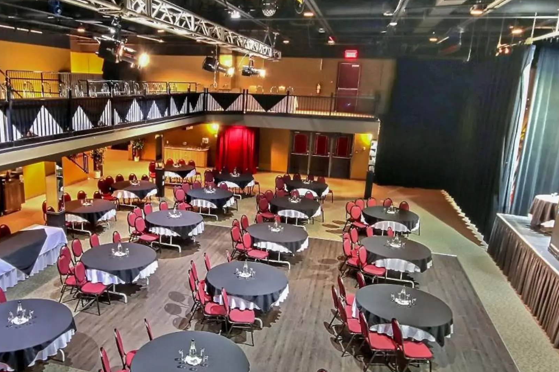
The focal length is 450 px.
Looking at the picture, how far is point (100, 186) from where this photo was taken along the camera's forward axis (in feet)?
52.7

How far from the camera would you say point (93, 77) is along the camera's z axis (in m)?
22.3

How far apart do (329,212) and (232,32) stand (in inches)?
296

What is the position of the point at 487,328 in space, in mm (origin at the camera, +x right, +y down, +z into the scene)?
(4177, 2925, 9702)

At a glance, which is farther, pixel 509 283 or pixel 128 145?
pixel 128 145

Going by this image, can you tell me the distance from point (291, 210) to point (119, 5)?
7.97 m

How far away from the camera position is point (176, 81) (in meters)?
23.8

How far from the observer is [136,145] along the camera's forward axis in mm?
24409

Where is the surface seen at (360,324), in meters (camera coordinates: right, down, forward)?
(1.37, 2.44, 8.06)

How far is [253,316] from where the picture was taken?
324 inches

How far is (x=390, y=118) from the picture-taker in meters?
22.5

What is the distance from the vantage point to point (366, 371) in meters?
7.78

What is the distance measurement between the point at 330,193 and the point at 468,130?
6.00 meters

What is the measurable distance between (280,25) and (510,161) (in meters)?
9.57

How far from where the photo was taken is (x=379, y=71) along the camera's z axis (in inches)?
875

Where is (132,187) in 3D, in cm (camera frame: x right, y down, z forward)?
(-535, 7, 1554)

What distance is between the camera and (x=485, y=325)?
9.82 meters

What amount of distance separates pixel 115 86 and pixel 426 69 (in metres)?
14.2

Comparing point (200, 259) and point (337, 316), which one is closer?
point (337, 316)

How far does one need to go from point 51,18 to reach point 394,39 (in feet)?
46.9

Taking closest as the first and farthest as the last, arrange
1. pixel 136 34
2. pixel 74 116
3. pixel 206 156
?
1. pixel 74 116
2. pixel 136 34
3. pixel 206 156

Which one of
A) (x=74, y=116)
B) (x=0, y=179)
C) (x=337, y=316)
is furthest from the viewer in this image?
(x=0, y=179)

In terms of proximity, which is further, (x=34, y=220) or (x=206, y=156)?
(x=206, y=156)
